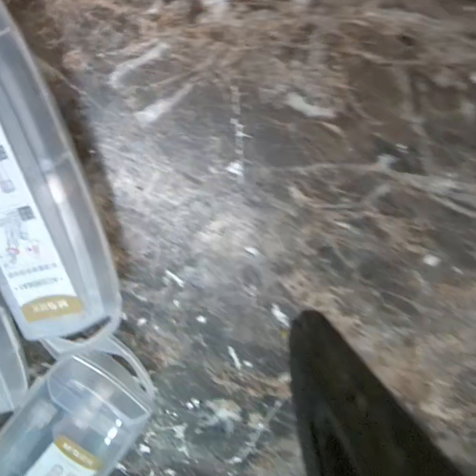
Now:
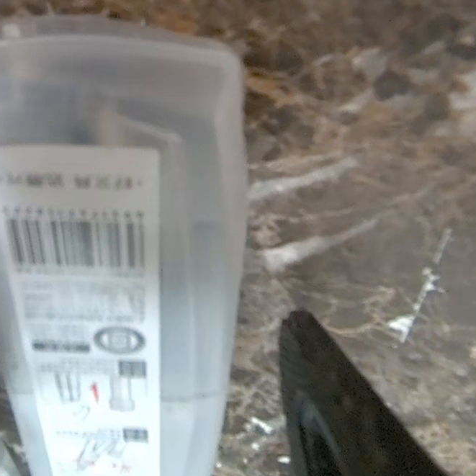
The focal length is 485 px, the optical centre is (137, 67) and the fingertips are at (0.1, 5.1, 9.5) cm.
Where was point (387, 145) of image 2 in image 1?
[179, 32]
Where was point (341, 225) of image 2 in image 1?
[172, 89]
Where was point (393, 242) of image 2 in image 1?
[205, 99]
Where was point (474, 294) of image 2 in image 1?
[271, 138]
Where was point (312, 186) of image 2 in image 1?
[148, 63]
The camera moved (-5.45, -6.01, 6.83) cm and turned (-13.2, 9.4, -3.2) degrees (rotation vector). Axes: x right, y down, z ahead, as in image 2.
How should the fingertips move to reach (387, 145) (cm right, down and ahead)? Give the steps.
Match in image 1: (179, 32)
Lens distortion: small
With the camera's turn undone = (179, 32) rotated by (13.2, -9.4, 3.2) degrees = (104, -84)
Disparity in x = 104 − 387 = -283 px
Pixels from centre = 104 − 137 = -33 px
Depth = (focal length × move right − pixels from centre × move ahead) ÷ disparity = (485 × (-5.45) − (-33) × 6.83) ÷ (-283) = (-2643.25 − (-225.39)) ÷ (-283) = -2417.86 ÷ (-283) = 8.5 cm
Right of the camera = (x − centre x) × depth ÷ focal length = (387 − 137) × 8.5 ÷ 485 = 4.4 cm
Down from the camera = (y − centre y) × depth ÷ focal length = (145 − 67) × 8.5 ÷ 485 = 1.4 cm
From the fingertips = (right, down, depth) − fingertips = (4.4, 1.4, 8.5) − (0.1, 5.1, 9.5) = (4.3, -3.7, -1.0) cm
Would the fingertips close on that exact spot? no
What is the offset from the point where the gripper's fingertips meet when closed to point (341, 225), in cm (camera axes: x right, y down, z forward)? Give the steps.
Match in image 1: (172, 89)
Lens distortion: small
With the camera's turn undone = (172, 89) rotated by (13.2, -9.4, 3.2) degrees = (94, -24)
Disparity in y = -24 − 225 = -249 px
Pixels from centre = -24 − 67 = -91 px
Depth = (focal length × move down − pixels from centre × move ahead) ÷ disparity = (485 × (-6.01) − (-91) × 6.83) ÷ (-249) = (-2914.85 − (-621.53)) ÷ (-249) = -2293.32 ÷ (-249) = 9.2 cm
Right of the camera ≈ 3.9 cm
Down from the camera ≈ 2.8 cm
From the fingertips = (right, down, depth) − fingertips = (3.9, 2.8, 9.2) − (0.1, 5.1, 9.5) = (3.8, -2.3, -0.3) cm
Would the fingertips close on that exact spot? no
